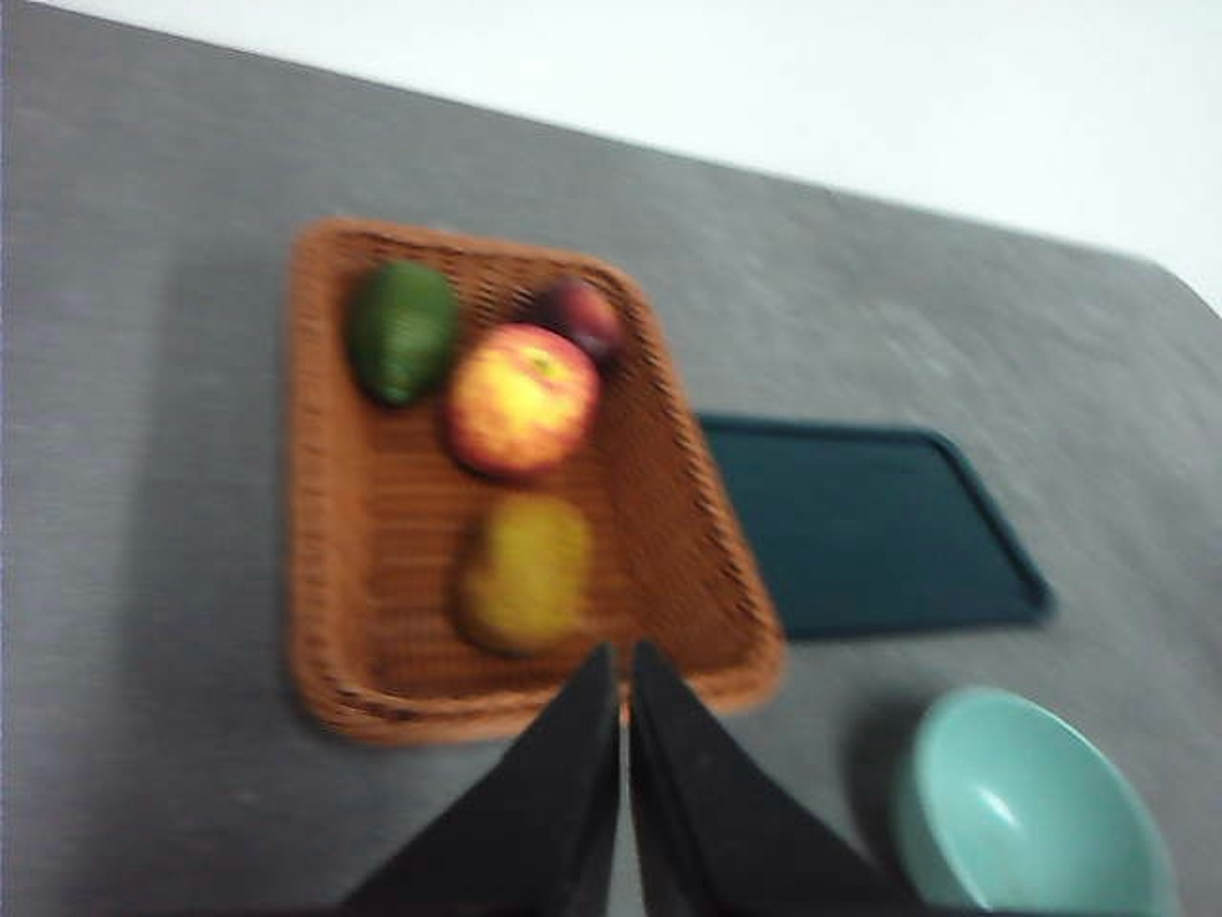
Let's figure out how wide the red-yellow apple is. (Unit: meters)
0.069 m or so.
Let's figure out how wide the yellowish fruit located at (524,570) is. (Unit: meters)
0.055 m or so.
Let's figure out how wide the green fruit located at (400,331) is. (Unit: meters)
0.054 m or so.
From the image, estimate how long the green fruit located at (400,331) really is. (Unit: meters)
About 0.076 m.
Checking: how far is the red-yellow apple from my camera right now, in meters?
The camera is 0.397 m from the red-yellow apple.
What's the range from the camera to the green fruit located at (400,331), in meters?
Roughly 0.419 m from the viewpoint.
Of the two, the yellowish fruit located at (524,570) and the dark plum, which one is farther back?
Farther: the dark plum
